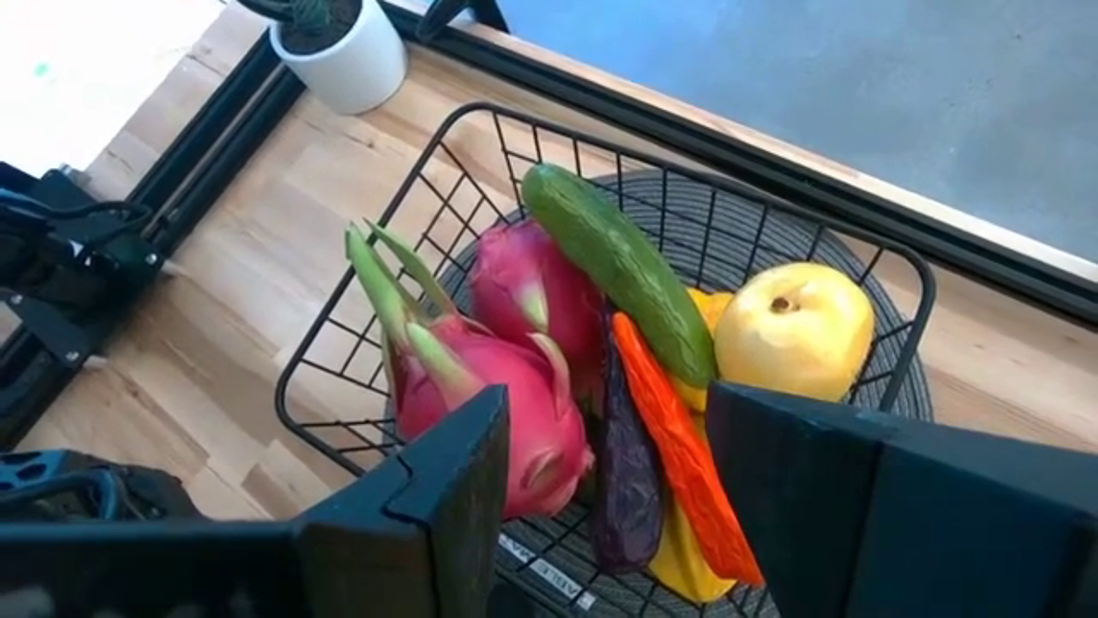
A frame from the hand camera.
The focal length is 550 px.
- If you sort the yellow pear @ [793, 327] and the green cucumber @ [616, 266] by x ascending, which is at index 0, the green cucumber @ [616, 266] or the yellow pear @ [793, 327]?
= the green cucumber
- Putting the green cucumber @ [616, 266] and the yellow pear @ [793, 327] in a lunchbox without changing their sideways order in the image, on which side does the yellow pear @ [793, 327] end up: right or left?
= right
